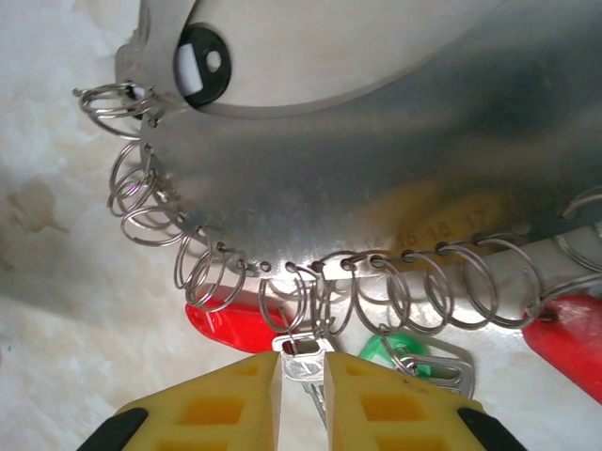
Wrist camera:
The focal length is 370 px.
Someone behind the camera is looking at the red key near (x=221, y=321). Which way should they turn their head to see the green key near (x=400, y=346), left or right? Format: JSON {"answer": "right"}
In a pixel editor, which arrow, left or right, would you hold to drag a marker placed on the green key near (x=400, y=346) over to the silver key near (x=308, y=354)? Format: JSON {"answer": "left"}
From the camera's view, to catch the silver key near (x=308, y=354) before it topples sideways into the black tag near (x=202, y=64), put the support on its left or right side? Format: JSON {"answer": "left"}
